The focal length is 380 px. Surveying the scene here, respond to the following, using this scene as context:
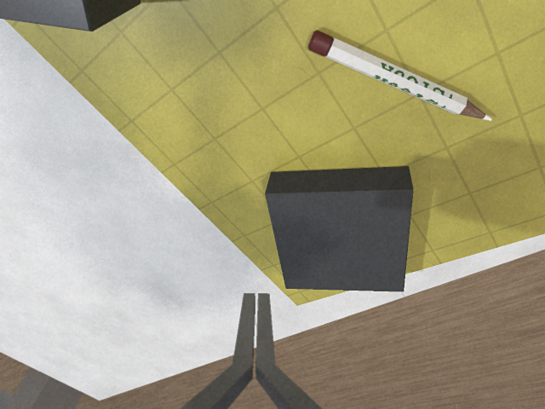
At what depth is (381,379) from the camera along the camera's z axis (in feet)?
7.493

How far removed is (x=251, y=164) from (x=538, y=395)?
2.667m

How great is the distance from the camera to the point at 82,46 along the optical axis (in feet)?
0.654

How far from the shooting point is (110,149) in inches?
9.57

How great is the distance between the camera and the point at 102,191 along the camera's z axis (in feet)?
0.883

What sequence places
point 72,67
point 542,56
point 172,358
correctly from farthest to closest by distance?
1. point 172,358
2. point 72,67
3. point 542,56

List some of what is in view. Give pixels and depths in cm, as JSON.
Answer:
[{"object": "pencil", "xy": [392, 75], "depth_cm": 17.5}, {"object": "box", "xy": [342, 227], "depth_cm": 22.3}]

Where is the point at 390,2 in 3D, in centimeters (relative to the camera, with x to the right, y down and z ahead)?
(5.2, -8.8, 16.4)

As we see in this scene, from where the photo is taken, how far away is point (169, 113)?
0.714 ft

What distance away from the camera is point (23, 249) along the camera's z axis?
0.332 meters

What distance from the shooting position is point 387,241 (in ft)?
0.735

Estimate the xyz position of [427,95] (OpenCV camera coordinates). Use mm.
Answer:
(74, -52, 179)

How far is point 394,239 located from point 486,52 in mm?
106

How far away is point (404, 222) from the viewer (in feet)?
0.698

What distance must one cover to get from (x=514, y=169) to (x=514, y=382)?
2435mm

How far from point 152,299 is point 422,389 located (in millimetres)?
2425

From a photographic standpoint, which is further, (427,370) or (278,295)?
(427,370)

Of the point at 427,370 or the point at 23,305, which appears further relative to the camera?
the point at 427,370
